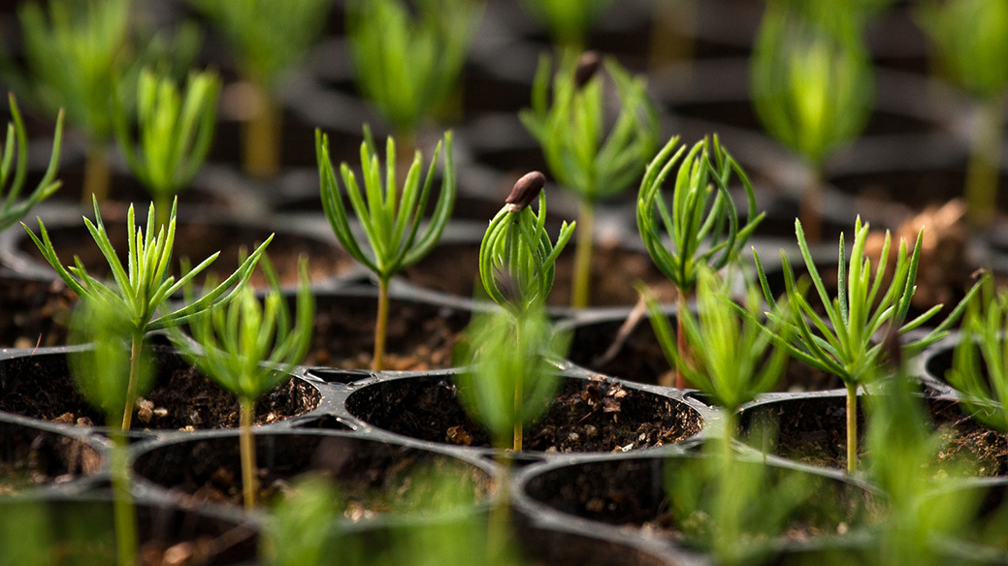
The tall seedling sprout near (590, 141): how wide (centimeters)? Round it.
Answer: 2 cm
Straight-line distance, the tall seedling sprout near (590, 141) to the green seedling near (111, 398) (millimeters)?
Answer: 112 mm
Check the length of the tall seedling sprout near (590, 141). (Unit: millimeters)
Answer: 42 mm
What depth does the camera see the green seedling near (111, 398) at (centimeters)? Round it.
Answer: 29 cm
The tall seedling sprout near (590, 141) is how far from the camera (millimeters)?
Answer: 373 mm
